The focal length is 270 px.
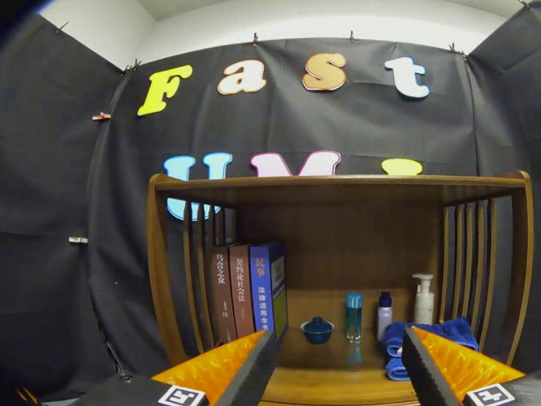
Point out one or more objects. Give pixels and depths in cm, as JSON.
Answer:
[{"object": "countertop stand upright books", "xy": [248, 286], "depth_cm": 52.5}, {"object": "folded blue towel", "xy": [460, 331], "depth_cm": 36.0}, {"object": "pump bottle", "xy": [423, 298], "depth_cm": 51.1}, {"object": "white bottle", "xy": [384, 315], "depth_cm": 51.6}, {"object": "small blue lidded bowl", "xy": [317, 329], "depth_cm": 53.2}, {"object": "wooden cabinet", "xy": [339, 246], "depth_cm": 66.3}]

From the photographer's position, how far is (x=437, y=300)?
0.565 m

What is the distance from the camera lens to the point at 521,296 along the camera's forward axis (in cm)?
23.9

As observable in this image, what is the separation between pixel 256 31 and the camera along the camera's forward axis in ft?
4.520

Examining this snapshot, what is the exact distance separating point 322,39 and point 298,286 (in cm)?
146.0

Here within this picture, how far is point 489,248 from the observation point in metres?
0.358

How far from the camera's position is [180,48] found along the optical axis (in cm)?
143.2

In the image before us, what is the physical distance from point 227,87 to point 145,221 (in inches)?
32.32

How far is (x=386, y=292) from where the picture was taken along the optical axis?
1.756 feet

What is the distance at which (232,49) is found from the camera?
1.325 metres

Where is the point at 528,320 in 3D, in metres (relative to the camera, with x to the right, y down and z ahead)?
(0.910, 0.492, 0.556)

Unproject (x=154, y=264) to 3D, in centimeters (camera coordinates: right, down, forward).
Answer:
(-17.7, 9.7, 37.1)

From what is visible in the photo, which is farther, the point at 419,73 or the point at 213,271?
the point at 419,73

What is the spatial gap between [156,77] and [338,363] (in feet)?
5.566

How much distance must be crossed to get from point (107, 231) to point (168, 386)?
1338 mm

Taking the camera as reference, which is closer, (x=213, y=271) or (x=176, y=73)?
(x=213, y=271)

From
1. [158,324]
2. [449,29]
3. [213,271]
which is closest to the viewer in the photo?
[158,324]

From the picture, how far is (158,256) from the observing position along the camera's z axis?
0.380 m
